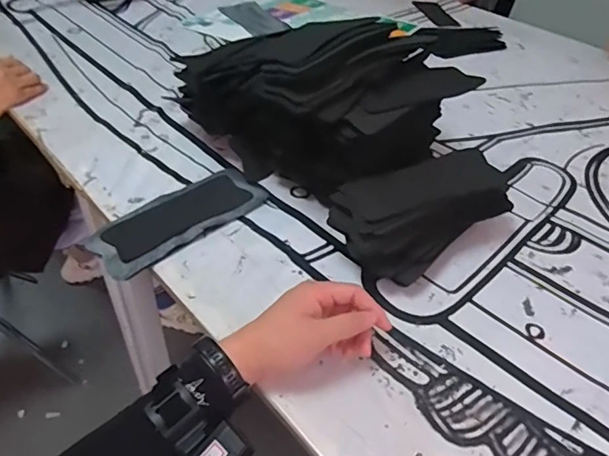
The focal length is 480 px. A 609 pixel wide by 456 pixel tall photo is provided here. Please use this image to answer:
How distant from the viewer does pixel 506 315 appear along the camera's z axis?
55.1cm

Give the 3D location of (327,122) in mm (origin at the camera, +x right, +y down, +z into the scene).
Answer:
(25, -116, 531)

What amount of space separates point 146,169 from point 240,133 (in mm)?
155

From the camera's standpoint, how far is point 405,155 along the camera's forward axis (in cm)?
68.8

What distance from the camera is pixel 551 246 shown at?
0.647 m

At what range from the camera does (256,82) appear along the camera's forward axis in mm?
595

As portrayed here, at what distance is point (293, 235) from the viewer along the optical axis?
2.057ft

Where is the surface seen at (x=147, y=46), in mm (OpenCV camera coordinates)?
(-356, -412, 1094)

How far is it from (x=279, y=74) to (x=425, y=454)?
429 mm

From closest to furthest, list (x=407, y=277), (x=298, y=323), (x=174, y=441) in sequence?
(x=174, y=441)
(x=298, y=323)
(x=407, y=277)

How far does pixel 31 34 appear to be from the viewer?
1100 millimetres

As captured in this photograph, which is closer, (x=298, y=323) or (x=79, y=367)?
(x=298, y=323)

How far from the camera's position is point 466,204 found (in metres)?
0.568

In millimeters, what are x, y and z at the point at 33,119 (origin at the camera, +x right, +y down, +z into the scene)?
(-464, -186, 828)

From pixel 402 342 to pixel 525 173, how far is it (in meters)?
0.421

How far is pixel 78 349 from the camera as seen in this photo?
139.2cm

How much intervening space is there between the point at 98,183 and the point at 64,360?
35.14 inches

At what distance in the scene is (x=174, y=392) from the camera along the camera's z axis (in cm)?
40.4

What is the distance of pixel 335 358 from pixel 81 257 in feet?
4.248

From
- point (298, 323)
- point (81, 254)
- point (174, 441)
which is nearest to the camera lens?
point (174, 441)

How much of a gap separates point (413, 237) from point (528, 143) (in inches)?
17.38

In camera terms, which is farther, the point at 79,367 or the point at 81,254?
the point at 81,254

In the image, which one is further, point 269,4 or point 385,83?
point 269,4
